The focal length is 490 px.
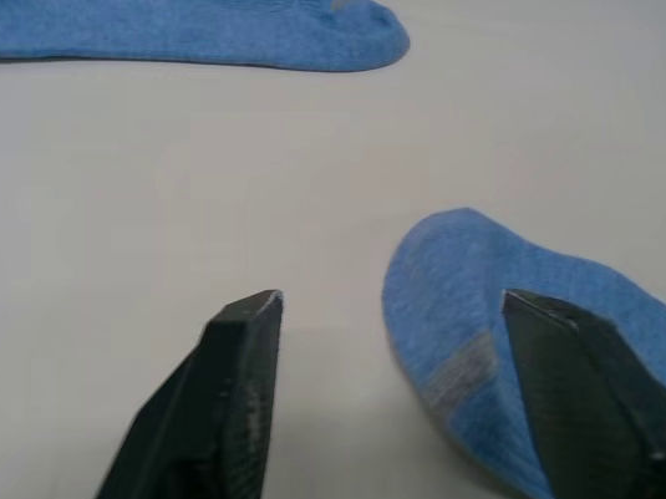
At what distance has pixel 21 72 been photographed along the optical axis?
0.180 metres

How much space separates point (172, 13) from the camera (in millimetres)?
213

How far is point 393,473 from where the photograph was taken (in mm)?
99

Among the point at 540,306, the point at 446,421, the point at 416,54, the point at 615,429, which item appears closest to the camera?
the point at 615,429

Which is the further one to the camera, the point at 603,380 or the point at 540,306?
the point at 540,306

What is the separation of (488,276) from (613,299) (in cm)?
5.1

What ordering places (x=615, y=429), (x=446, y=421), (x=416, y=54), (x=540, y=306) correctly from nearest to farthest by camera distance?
(x=615, y=429) < (x=540, y=306) < (x=446, y=421) < (x=416, y=54)

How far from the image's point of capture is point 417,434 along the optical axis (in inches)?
4.17

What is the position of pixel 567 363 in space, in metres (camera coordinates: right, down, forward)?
(0.035, 0.017, 0.072)

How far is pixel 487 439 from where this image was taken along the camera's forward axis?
103 millimetres

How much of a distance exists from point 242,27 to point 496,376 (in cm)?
18.1

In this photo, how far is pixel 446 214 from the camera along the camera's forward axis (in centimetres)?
14.9

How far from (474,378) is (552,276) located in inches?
1.43

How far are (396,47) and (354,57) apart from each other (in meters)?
0.026

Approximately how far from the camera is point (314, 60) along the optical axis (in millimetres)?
214

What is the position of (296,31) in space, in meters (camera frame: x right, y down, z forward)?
(-0.016, -0.097, 0.221)

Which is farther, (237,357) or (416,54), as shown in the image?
(416,54)

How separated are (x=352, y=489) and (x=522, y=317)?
1.82 inches

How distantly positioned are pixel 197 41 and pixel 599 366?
0.198m

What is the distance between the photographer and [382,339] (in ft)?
0.405

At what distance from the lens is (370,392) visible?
0.365 ft

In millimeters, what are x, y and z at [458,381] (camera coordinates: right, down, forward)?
(28, 30, 110)

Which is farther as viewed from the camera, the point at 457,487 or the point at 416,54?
the point at 416,54
